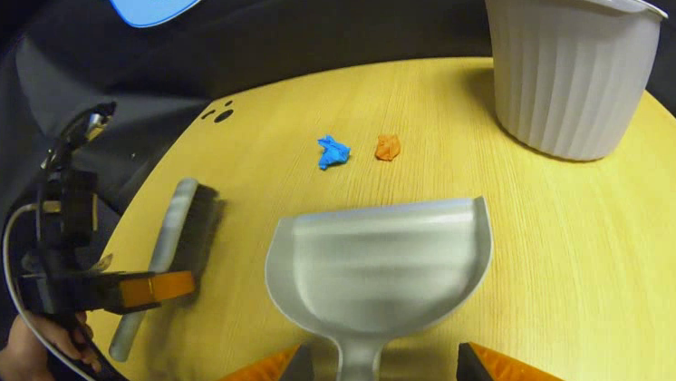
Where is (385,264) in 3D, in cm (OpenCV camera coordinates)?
(4.2, 7.5, 24.9)

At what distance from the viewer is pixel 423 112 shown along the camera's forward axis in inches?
15.85

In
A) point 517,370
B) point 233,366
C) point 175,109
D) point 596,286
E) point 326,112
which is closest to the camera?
point 517,370

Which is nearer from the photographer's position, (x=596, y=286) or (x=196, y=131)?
(x=596, y=286)

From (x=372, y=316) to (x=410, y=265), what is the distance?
0.061 m

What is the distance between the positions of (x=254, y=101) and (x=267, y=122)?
0.159 m

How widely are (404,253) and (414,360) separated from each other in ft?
0.354

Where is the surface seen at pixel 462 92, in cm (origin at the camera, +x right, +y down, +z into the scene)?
(19.4, -18.9, 41.8)

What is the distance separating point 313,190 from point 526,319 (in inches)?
11.06

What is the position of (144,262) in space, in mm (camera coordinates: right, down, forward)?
(-327, 118, 388)

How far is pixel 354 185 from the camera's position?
34.0 cm

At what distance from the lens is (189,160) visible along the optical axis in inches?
21.79

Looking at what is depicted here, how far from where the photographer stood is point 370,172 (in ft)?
1.135

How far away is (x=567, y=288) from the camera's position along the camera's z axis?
0.573 feet

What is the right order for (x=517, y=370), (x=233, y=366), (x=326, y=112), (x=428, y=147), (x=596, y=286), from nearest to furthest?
1. (x=517, y=370)
2. (x=596, y=286)
3. (x=233, y=366)
4. (x=428, y=147)
5. (x=326, y=112)

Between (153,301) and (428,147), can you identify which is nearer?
(153,301)

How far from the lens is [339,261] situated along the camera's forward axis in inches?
10.47

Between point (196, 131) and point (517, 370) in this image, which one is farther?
point (196, 131)

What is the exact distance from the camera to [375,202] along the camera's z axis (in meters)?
0.312

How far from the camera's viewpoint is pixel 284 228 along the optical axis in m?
0.294

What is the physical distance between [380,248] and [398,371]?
0.127m

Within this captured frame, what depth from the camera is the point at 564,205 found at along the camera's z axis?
0.228 metres

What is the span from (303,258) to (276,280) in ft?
0.136
